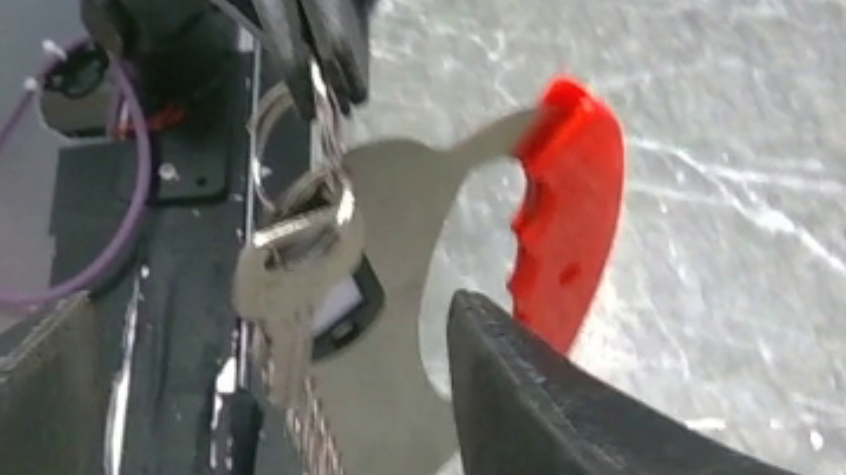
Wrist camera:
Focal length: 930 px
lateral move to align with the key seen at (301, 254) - 0.5 cm right.
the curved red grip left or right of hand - Right.
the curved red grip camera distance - 19.3 cm.
